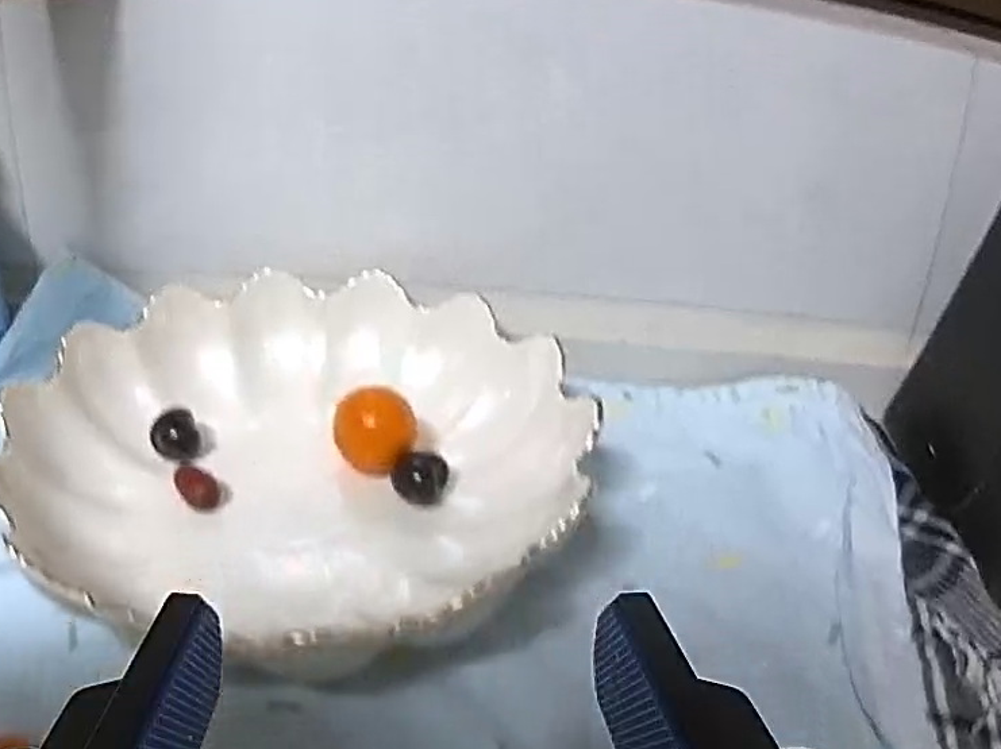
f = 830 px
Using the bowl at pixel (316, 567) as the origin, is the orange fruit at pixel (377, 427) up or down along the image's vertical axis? up
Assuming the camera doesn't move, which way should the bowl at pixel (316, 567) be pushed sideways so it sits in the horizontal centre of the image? right
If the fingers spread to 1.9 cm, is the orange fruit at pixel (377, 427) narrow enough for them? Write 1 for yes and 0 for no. 0
